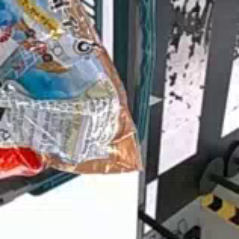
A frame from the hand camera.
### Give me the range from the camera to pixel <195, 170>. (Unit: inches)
96.9 in

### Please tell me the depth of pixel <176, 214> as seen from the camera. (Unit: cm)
248.8 cm

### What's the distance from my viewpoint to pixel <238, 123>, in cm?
270.0 cm

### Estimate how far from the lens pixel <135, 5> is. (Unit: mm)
278 mm

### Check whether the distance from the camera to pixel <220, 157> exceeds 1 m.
yes

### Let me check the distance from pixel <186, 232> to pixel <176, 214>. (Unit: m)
0.313 m

